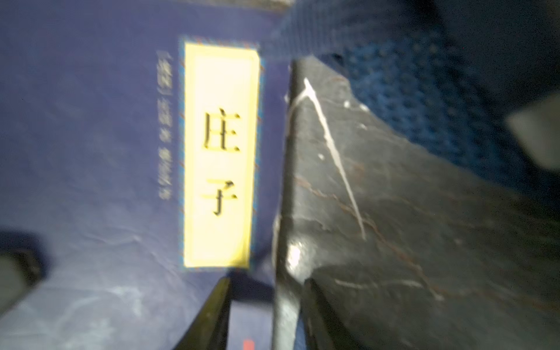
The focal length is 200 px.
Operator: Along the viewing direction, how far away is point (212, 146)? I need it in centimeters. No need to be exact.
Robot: Estimated at 8 cm.
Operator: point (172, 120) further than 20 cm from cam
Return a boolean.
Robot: False
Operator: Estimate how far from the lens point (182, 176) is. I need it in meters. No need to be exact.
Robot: Depth: 0.09 m.
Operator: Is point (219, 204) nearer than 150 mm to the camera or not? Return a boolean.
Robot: True
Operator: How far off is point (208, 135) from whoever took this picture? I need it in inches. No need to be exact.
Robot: Roughly 3 in.
